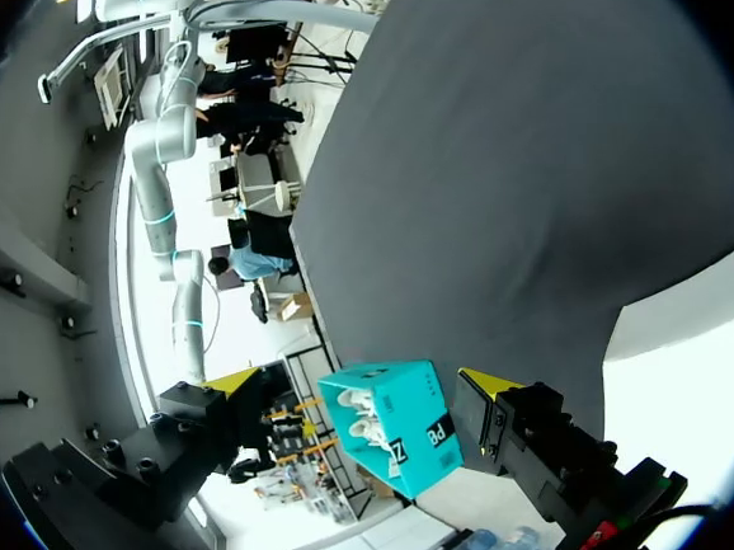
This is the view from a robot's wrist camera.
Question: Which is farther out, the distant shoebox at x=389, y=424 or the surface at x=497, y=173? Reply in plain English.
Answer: Given the distant shoebox at x=389, y=424 and the surface at x=497, y=173, the farther one from the lens is the distant shoebox at x=389, y=424.

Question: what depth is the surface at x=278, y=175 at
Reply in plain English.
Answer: The camera depth at the surface at x=278, y=175 is 3.70 metres.

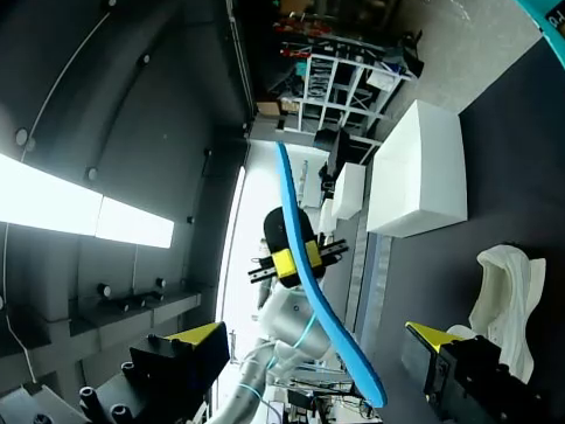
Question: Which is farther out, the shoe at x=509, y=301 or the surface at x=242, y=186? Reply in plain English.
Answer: Given the shoe at x=509, y=301 and the surface at x=242, y=186, the farther one from the lens is the surface at x=242, y=186.

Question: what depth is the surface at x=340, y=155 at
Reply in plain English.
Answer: The camera depth at the surface at x=340, y=155 is 3.60 metres.

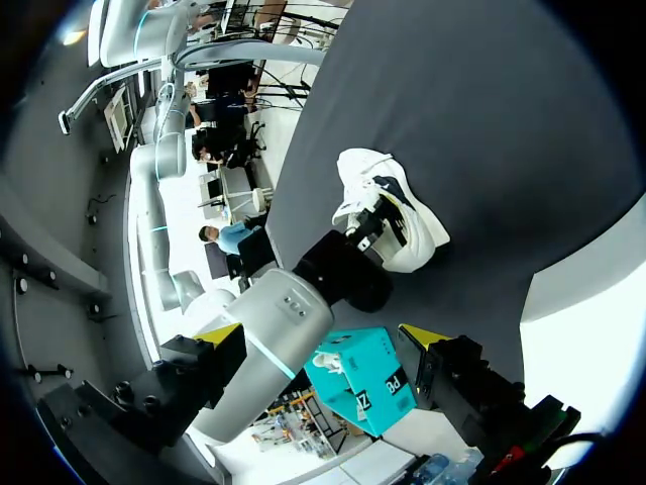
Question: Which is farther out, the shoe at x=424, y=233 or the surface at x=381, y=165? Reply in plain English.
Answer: Given the shoe at x=424, y=233 and the surface at x=381, y=165, the farther one from the lens is the surface at x=381, y=165.

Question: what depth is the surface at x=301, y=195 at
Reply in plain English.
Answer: The camera depth at the surface at x=301, y=195 is 0.74 metres.

